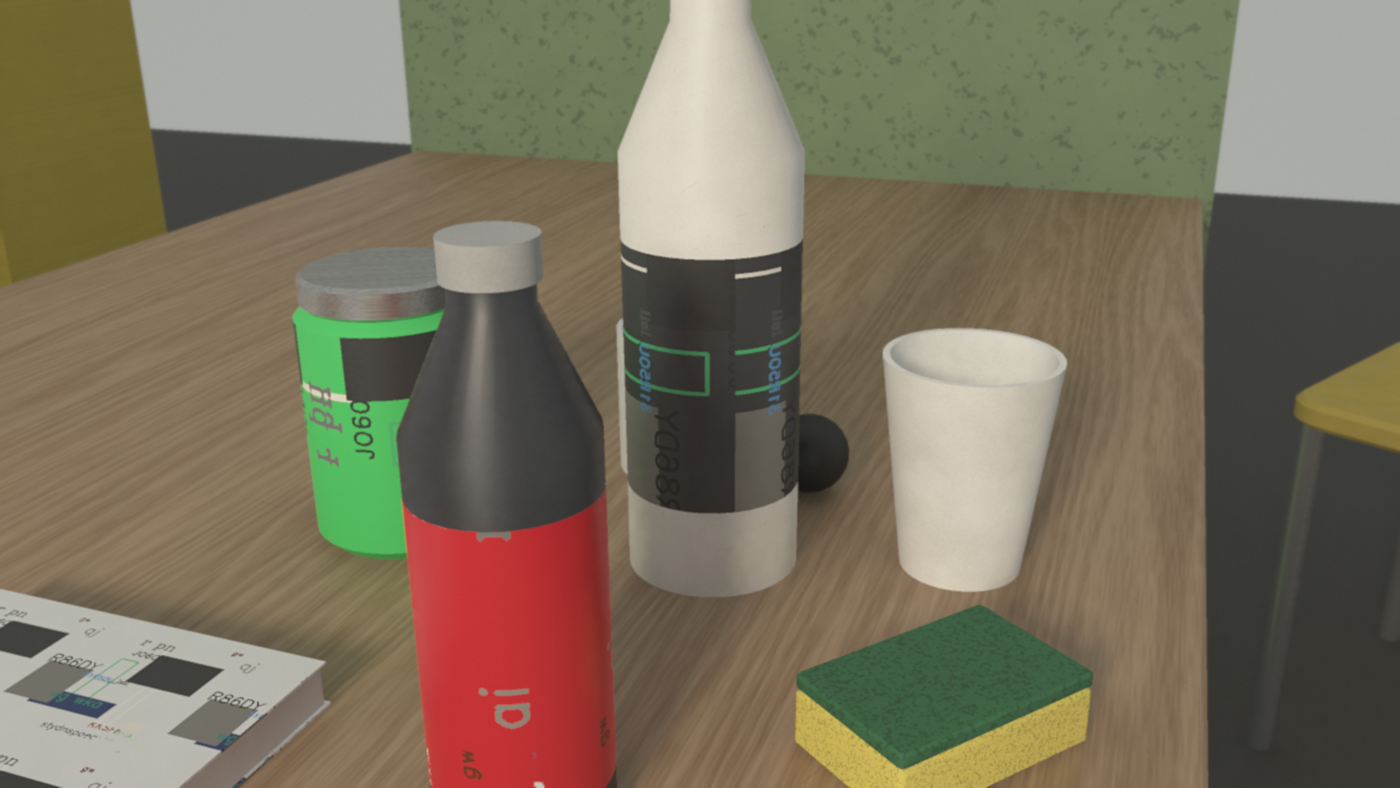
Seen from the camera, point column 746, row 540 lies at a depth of 21.8 in.
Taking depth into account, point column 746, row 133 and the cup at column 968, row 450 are 6.2 in apart.
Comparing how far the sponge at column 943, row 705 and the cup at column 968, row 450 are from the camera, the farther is the cup.
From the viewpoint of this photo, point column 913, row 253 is 43.3 in away.
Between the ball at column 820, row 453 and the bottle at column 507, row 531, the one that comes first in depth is the bottle.
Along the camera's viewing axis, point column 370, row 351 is 21.8 in out.
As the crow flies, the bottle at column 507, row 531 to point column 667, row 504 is 7.5 in.
